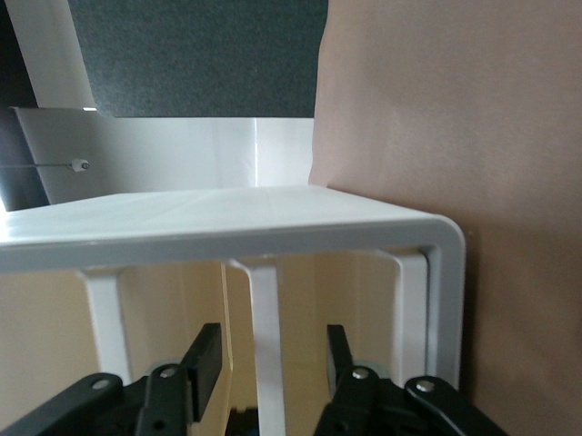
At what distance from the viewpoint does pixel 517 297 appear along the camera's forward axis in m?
0.133

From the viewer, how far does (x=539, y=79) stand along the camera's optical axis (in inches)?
4.76

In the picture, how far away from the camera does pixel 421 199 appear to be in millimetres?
210

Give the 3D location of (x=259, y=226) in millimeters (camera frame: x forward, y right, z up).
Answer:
(141, -14, -2)

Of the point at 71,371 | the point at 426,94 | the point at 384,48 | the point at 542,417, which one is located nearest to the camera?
the point at 542,417

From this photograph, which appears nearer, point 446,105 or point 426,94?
point 446,105

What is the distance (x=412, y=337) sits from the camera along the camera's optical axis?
0.539ft

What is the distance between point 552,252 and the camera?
4.62 inches

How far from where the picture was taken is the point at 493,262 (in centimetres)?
14.7

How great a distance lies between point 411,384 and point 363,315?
0.115m

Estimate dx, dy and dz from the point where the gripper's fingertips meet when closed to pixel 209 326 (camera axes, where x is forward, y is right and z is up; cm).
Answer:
(-0.9, -2.7, 1.6)

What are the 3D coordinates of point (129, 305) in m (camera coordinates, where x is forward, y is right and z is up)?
(0.155, -0.073, -0.037)

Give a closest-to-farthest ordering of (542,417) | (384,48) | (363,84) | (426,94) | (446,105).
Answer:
(542,417)
(446,105)
(426,94)
(384,48)
(363,84)

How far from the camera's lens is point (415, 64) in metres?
0.213

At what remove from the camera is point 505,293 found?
140 mm

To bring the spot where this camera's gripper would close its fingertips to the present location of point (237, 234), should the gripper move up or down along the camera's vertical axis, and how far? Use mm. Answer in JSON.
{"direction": "up", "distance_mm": 57}

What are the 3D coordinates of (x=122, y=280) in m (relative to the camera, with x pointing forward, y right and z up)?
(0.149, -0.073, -0.025)

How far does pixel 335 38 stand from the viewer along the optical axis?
0.409 metres

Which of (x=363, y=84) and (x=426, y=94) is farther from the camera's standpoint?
(x=363, y=84)

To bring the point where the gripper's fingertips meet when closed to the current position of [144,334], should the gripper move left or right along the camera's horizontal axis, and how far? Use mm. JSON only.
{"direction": "left", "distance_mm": 62}

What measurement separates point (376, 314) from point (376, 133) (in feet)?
0.498

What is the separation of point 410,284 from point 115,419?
0.123 m

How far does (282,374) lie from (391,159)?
167 millimetres

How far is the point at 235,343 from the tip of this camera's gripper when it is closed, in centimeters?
37.1

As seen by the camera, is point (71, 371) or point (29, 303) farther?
point (71, 371)

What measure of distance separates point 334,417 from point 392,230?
0.263 feet
